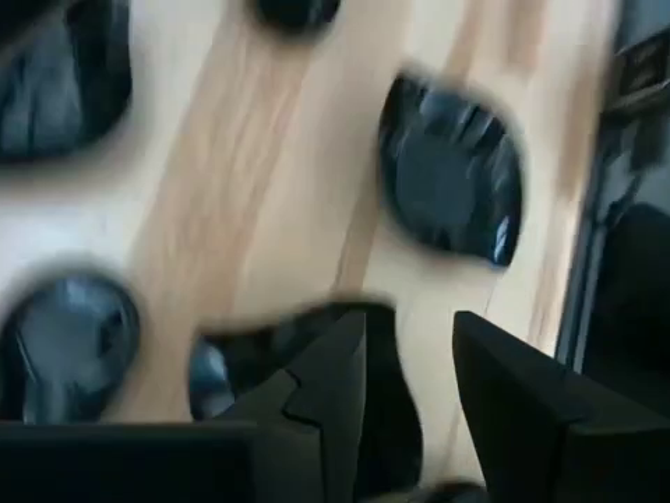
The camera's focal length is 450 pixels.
point column 57, row 308 camera range (cm) = 18
point column 478, row 477 camera range (cm) = 24
point column 335, row 69 camera range (cm) = 24
point column 157, row 229 camera range (cm) = 21
point column 353, row 327 camera range (cm) = 9
point column 236, row 252 camera range (cm) = 21
